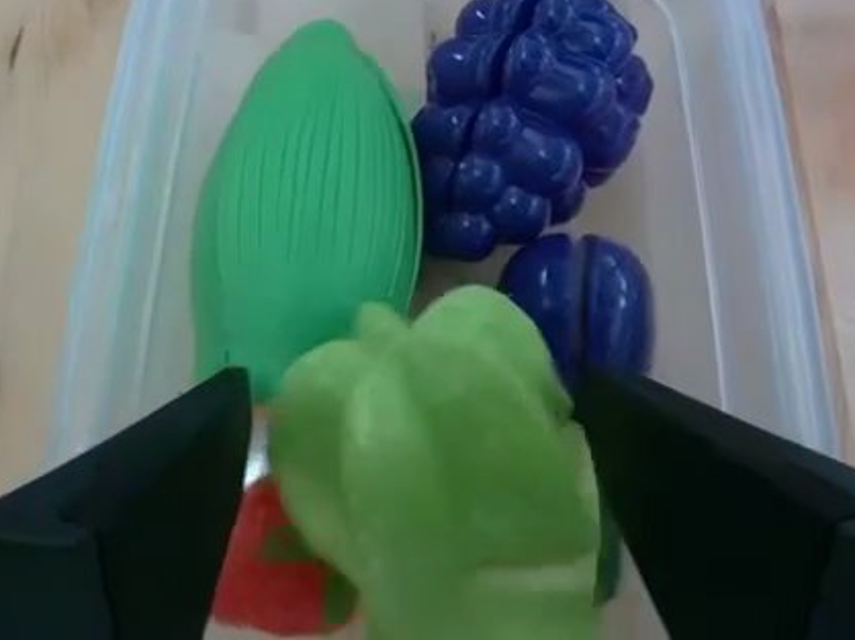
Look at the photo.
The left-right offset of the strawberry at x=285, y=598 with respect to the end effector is 2.1 centimeters left.
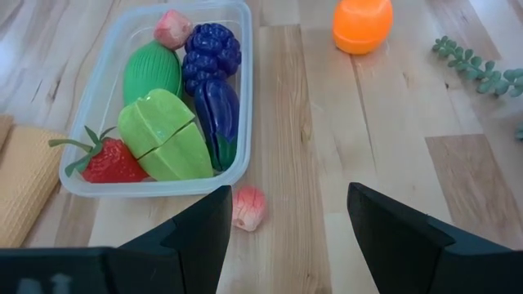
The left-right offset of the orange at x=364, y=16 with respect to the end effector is 7.3 centimeters right.
